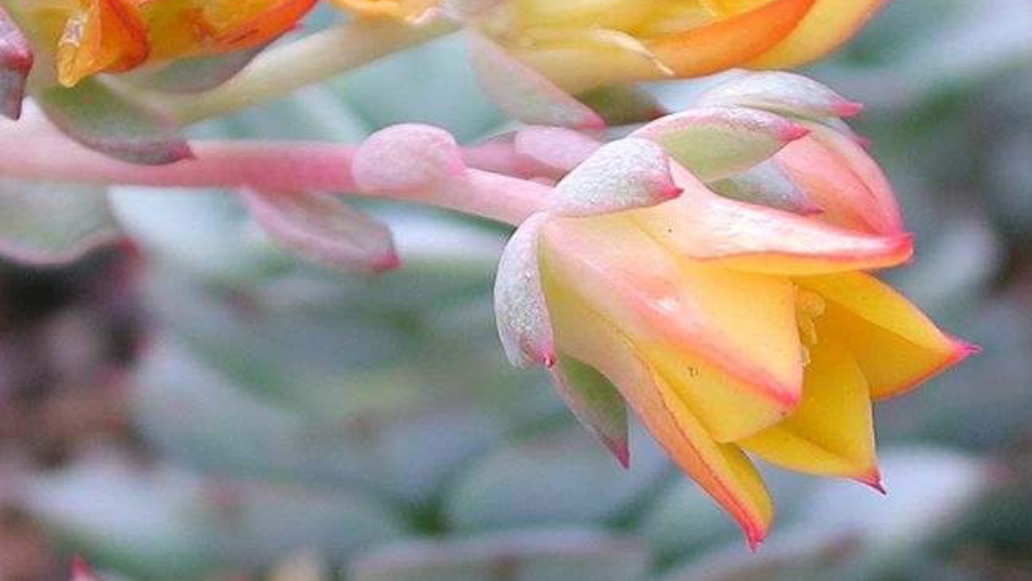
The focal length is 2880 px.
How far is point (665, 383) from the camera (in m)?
0.164
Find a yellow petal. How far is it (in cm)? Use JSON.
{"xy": [886, 332], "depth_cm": 16.8}
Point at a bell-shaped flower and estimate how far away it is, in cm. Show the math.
Pixel: (724, 305)
Edges: (509, 246), (949, 364)
Apparent size = sqrt((949 - 509)**2 + (364 - 246)**2) = 456 px
True size ~ 2.6 cm
Depth = focal length * true size / apparent size = 2880 * 2.6 / 456 = 16.4 cm
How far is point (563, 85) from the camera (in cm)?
17.9
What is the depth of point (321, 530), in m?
0.244
